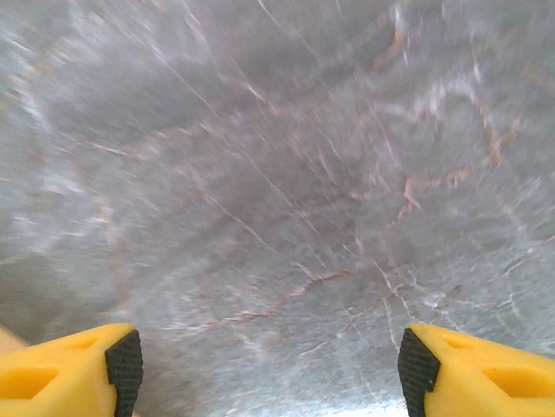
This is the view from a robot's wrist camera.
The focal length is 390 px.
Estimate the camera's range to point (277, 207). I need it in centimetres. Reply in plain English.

The z-distance from the camera to point (277, 207) is 13.7 centimeters.

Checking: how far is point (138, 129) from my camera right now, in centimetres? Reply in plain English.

The picture puts point (138, 129) at a depth of 14.0 centimeters.

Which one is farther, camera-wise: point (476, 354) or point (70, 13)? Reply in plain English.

Seen from the camera, of point (476, 354) and point (70, 13) the further one is point (70, 13).

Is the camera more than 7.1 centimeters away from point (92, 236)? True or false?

true

